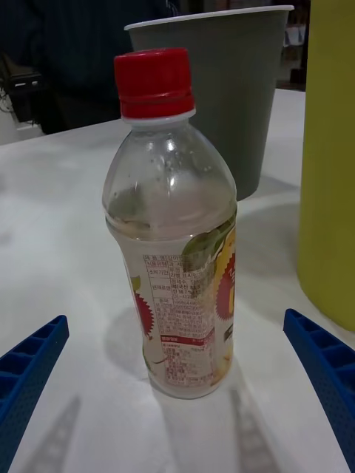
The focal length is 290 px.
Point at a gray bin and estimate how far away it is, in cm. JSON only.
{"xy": [221, 95], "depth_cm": 34.3}
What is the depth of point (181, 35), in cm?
30.2
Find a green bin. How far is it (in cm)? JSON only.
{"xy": [329, 162], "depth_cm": 19.7}
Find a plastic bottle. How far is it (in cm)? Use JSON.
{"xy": [173, 236], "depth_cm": 12.8}
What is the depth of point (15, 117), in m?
2.426
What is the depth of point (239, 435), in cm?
18.6
